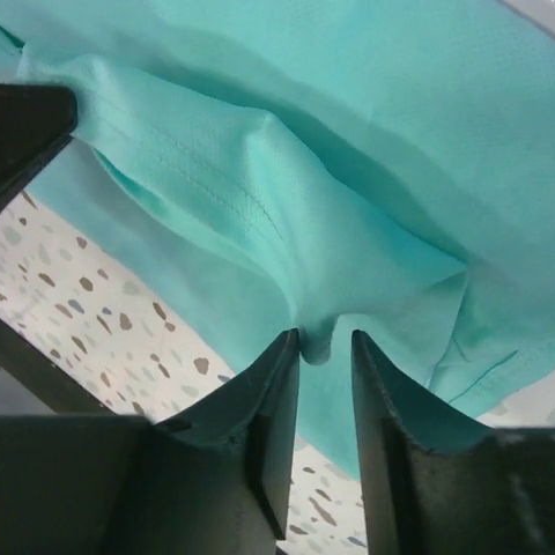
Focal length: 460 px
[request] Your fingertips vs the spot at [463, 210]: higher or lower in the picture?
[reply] Lower.
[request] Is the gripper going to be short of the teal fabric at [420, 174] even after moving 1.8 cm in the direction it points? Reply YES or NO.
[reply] YES.
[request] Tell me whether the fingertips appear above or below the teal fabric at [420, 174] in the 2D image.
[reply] Below.
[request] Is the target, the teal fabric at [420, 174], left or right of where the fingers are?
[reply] right
